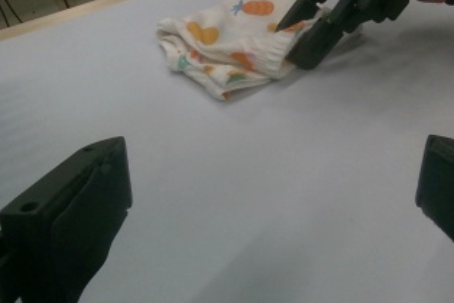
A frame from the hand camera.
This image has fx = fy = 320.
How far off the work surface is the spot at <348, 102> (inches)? 0.0in.
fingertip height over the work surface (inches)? 2.2in.
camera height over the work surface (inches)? 5.5in.
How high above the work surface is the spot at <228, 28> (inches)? 1.0in.
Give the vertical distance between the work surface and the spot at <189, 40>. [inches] 1.0in.
